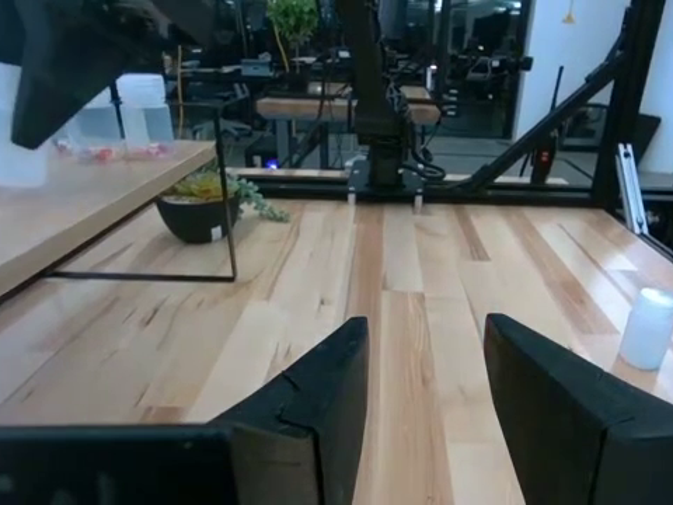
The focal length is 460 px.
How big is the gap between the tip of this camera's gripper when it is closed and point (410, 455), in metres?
0.210

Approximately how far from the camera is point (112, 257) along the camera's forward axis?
566 millimetres

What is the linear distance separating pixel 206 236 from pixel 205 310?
0.162 m

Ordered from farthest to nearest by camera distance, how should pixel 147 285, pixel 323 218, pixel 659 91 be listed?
pixel 659 91 → pixel 323 218 → pixel 147 285

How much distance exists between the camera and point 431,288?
48.5cm

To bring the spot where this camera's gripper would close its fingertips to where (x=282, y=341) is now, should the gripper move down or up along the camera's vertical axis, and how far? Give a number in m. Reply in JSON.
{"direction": "down", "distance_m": 0.057}

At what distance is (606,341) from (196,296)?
39.6 centimetres

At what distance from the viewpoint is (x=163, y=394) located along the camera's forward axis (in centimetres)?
34.5

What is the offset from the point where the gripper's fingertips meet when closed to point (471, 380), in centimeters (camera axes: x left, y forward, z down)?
(-8.5, 23.9, 8.1)

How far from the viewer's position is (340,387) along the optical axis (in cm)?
7.1

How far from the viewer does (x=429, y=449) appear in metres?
0.288

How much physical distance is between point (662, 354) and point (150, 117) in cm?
46.2

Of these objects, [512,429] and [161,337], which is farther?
[161,337]

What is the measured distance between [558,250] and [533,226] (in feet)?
0.293

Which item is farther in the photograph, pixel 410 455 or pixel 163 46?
pixel 410 455

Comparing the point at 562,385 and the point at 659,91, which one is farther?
the point at 659,91

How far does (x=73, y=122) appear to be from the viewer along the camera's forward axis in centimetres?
38.5

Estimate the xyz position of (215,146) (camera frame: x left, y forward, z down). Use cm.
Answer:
(11.3, 44.3, -10.0)

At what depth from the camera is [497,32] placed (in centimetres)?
339.8

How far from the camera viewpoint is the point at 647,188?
754 millimetres

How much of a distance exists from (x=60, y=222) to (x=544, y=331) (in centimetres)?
38.0

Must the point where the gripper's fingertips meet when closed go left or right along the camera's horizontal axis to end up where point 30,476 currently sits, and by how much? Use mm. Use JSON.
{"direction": "left", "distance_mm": 47}

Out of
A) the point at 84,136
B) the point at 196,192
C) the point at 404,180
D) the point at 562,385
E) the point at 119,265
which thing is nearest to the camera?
the point at 562,385

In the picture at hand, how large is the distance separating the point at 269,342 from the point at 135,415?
115mm

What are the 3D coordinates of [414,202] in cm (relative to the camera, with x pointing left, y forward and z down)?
(-12.9, 73.9, -8.1)

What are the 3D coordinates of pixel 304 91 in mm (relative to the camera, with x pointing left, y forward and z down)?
(151, 2305, -802)

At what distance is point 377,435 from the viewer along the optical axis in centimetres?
30.1
